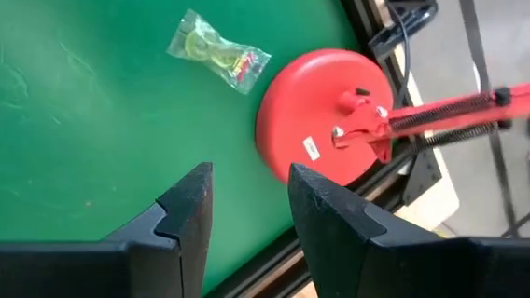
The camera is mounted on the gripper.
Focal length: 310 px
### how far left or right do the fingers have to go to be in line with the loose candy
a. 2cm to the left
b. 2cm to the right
a. 2cm to the left

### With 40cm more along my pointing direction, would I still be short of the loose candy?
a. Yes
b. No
b. No

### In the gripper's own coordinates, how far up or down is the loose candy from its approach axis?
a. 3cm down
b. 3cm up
b. 3cm up

